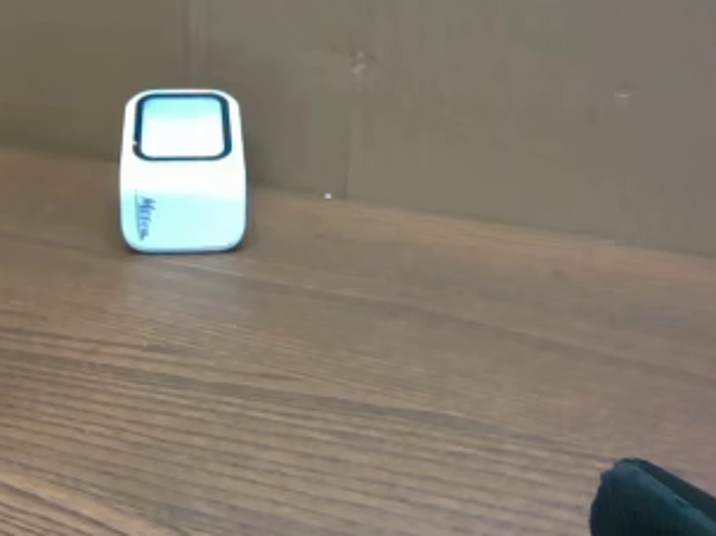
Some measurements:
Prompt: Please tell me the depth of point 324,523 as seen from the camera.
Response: About 34.2 cm from the camera.

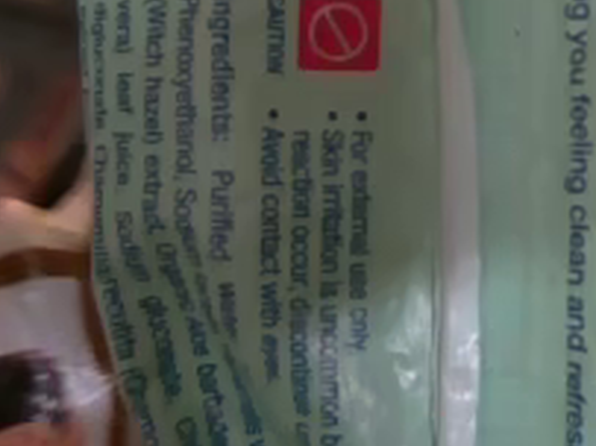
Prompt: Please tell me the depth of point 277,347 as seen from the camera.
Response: About 7.1 cm from the camera.

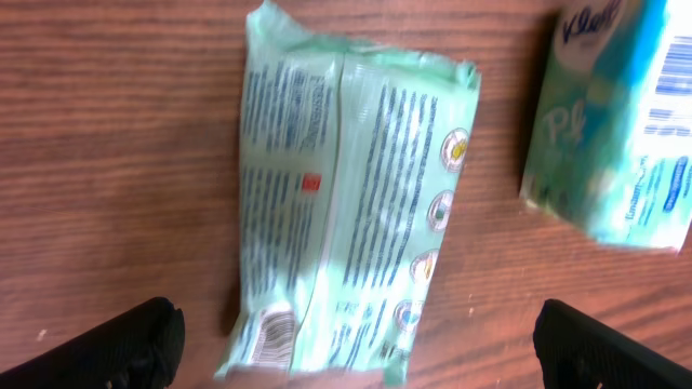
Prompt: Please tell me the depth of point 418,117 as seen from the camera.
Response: About 10.3 cm from the camera.

